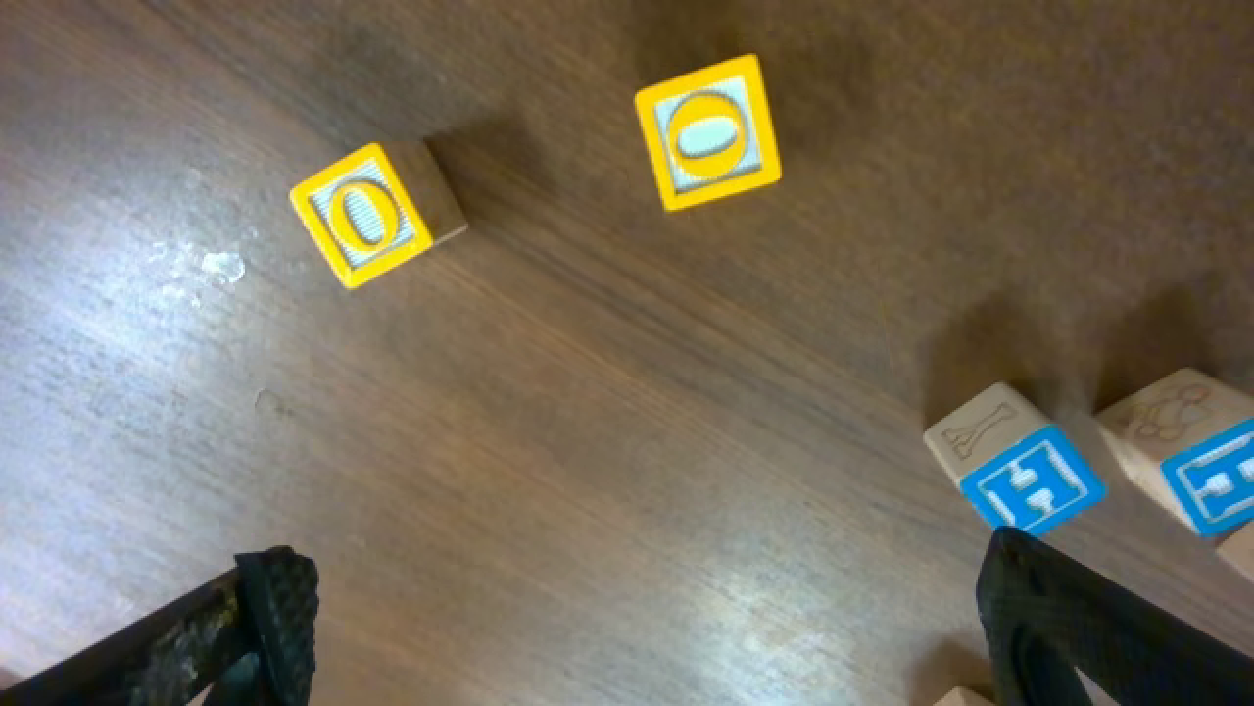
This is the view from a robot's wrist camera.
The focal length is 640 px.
Set the gripper width for the yellow block at pixel <712, 99>: how wide is it? (Unit: mm) No need to be exact.
30 millimetres
Give me the width of the yellow-edged block at pixel <377, 222>, please. (Unit: mm) No need to be exact.
40 millimetres
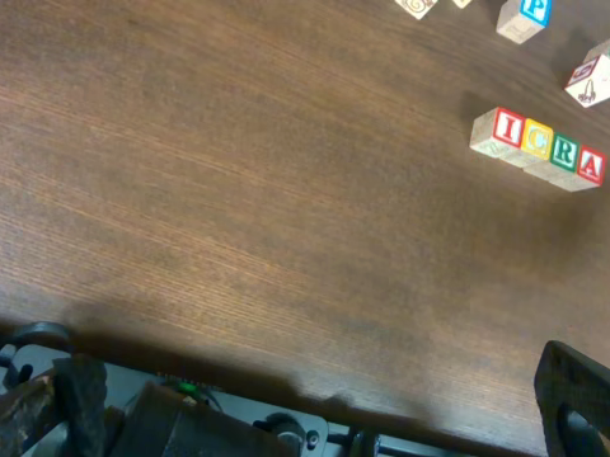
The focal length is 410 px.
Set the gripper width for the plain wooden block at pixel <494, 141>: how wide is it? (Unit: mm) No need to be exact.
40 millimetres
